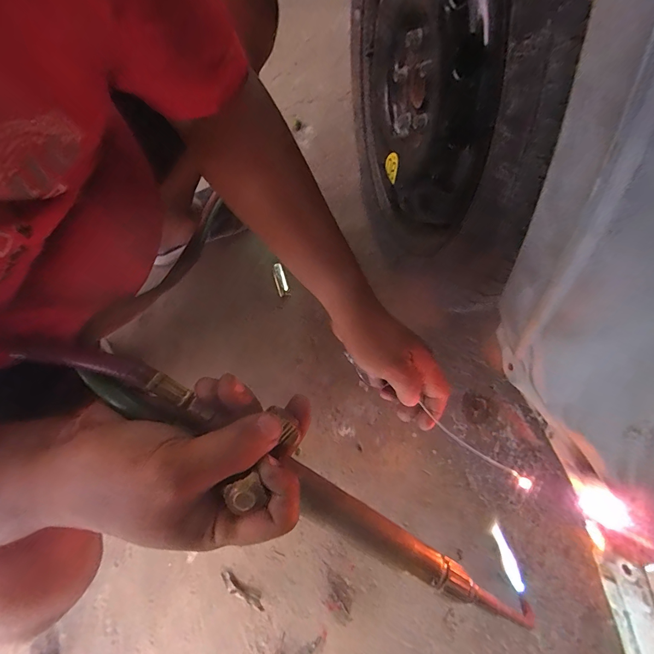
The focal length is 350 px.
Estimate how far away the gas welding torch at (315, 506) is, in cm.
24.4
